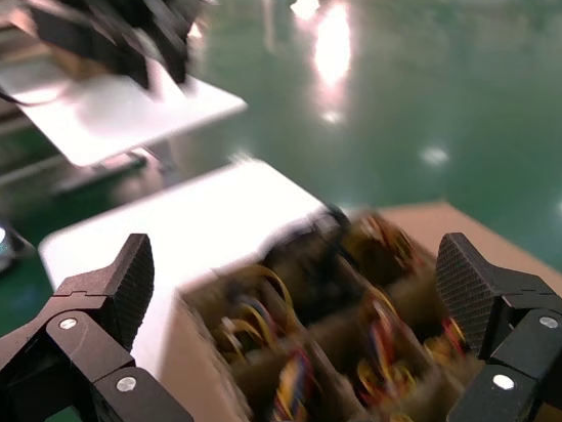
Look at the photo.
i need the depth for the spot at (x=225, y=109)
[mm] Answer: Looks like 1449 millimeters.
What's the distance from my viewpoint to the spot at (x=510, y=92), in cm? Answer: Maybe 293.3 centimeters.
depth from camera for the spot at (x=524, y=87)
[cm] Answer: I'd estimate 298.4 centimeters.
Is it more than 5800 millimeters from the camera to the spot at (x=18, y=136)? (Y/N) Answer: N
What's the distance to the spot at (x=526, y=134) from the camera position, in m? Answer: I'd say 2.468 meters.
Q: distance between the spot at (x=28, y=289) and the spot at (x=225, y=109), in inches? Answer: That's roughly 40.3 inches.
